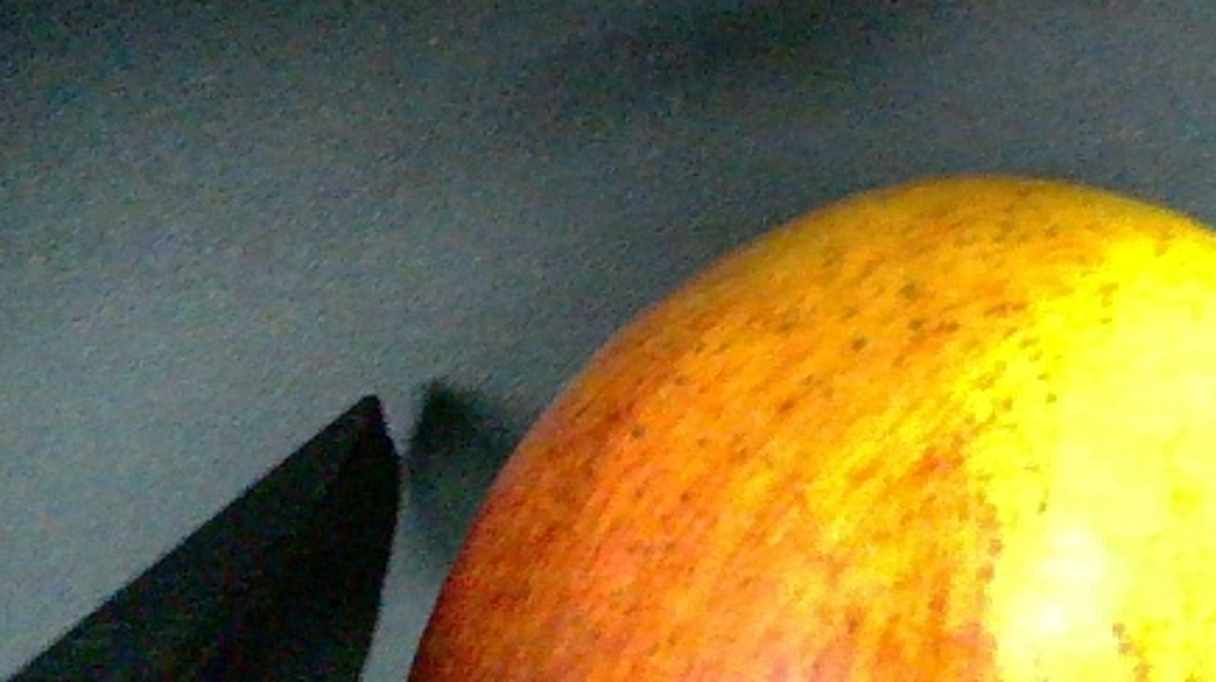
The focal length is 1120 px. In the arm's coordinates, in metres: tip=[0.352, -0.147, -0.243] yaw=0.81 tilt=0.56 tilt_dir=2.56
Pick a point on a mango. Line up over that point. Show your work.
Mango: pixel (904, 529)
Where the gripper would land: (798, 427)
Gap right in the picture ≈ 0.006 m
Gap up in the picture ≈ 0.002 m
Picture right, in the arm's axes = (cos(yaw), sin(yaw)) = (cos(0.81), sin(0.81)) = (0.689, 0.724)
Picture up, in the arm's axes = (-sin(yaw), cos(yaw)) = (-0.724, 0.689)
Move = gap right * picture right + gap up * picture up = 0.006 * (0.689, 0.724) + 0.002 * (-0.724, 0.689) = (0.003, 0.006) m
Target = tip + move = (0.352, -0.147) + (0.003, 0.006) = (0.355, -0.141) m
Distance to move = sqrt(0.003^2 + 0.006^2) = 0.007 m
Already lined up (within 0.02 m)? 0.007 < 0.02, so yes
